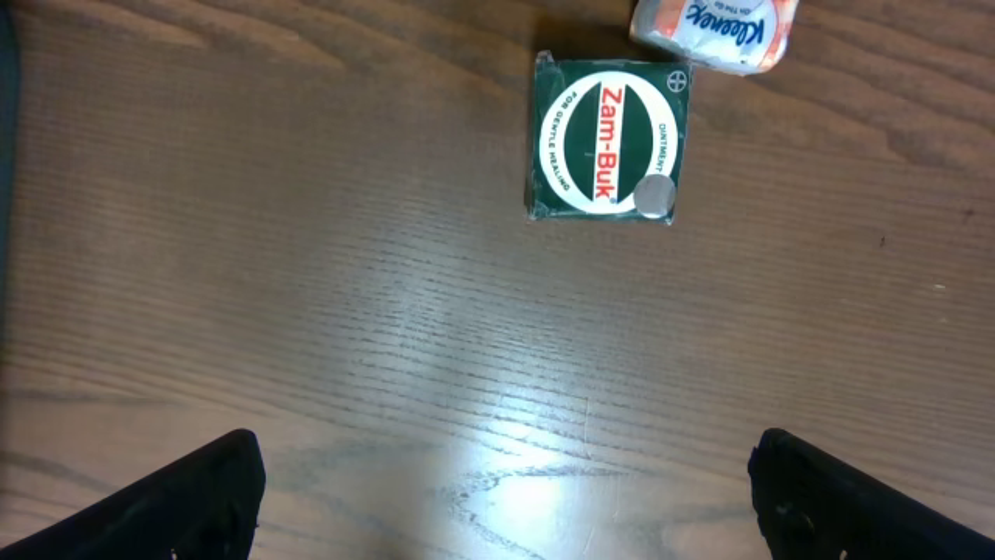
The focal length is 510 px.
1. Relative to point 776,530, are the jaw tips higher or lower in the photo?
higher
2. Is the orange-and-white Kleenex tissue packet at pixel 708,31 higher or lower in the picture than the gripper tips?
higher
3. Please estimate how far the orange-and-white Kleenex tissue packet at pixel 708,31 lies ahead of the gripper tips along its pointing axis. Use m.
around 0.138 m
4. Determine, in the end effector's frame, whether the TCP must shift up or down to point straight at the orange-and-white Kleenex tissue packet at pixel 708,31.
up
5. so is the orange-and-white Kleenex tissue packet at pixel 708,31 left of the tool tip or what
no
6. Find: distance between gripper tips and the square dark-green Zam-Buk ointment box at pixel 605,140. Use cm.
around 14.5 cm
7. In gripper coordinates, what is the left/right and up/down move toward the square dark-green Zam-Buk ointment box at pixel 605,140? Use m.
right: 0.042 m; up: 0.034 m
